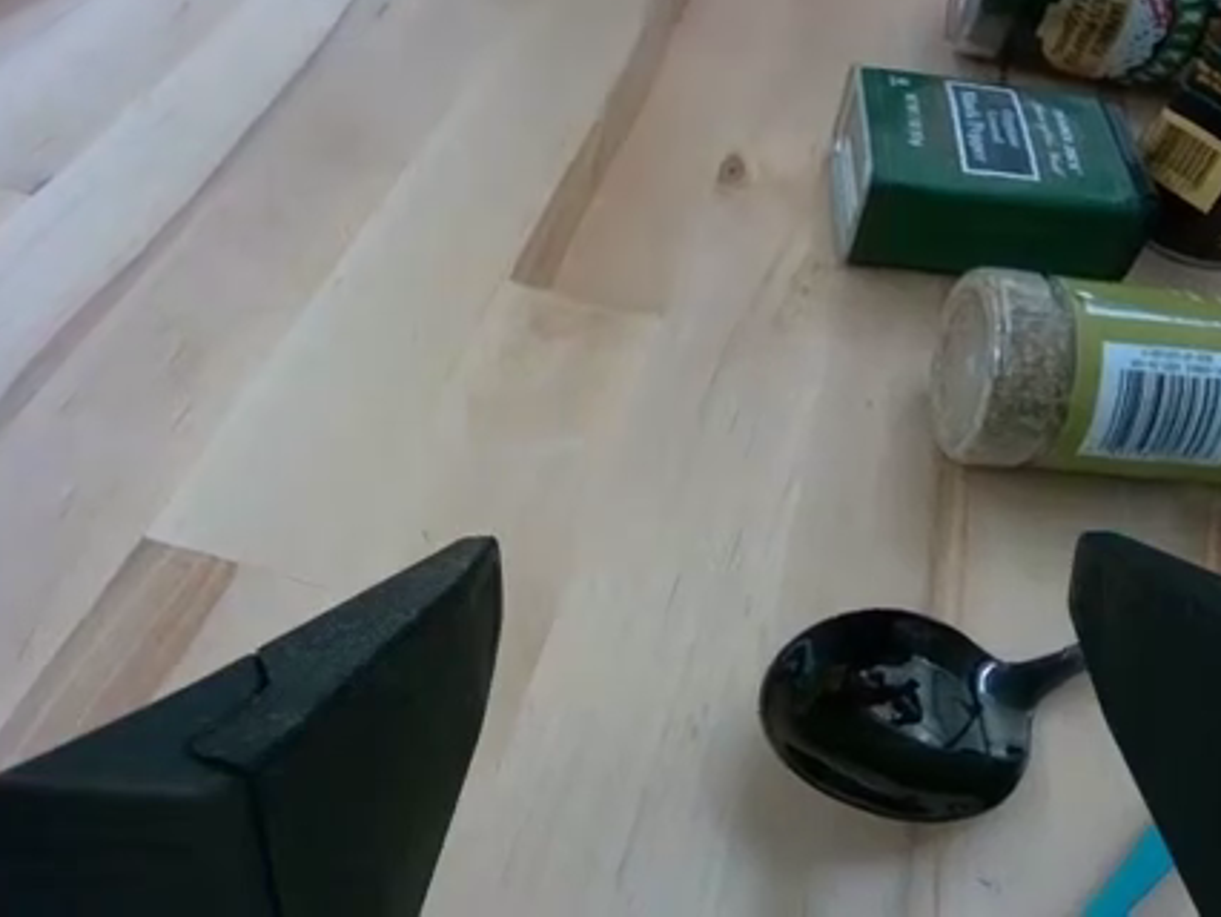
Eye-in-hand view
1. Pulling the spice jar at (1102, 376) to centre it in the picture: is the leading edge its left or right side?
left
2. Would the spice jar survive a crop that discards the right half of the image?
no
